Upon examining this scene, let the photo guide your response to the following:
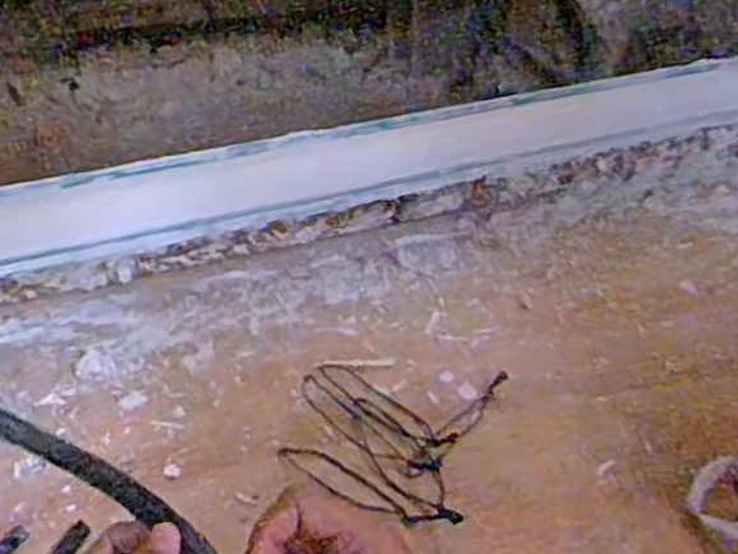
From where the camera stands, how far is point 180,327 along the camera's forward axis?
2.038ft

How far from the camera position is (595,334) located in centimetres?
66.4

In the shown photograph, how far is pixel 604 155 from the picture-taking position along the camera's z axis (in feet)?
2.57

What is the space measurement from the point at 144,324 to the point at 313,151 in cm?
21.7

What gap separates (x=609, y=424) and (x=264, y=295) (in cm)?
27.9

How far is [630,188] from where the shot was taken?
789mm

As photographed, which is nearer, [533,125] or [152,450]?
[152,450]

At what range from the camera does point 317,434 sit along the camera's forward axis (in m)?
0.56

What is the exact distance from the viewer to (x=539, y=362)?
625 millimetres

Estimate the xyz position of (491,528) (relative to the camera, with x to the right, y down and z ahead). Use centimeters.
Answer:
(7.6, 15.7, 51.7)

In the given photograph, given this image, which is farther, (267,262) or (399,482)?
(267,262)

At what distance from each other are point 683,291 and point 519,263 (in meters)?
0.15

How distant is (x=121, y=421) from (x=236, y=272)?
0.17 meters

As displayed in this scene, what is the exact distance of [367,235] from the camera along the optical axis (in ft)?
2.35

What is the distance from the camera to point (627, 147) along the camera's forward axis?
31.37 inches

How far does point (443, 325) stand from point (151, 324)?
0.23m

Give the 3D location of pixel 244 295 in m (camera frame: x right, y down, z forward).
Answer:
(-0.102, 0.014, 0.649)

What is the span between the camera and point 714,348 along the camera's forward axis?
0.67 metres

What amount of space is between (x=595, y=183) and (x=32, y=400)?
0.53m

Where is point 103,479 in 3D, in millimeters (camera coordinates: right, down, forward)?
(-120, 91, 360)

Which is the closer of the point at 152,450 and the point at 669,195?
the point at 152,450

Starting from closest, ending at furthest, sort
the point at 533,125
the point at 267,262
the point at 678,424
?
1. the point at 678,424
2. the point at 267,262
3. the point at 533,125

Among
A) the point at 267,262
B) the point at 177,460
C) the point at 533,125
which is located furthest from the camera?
the point at 533,125
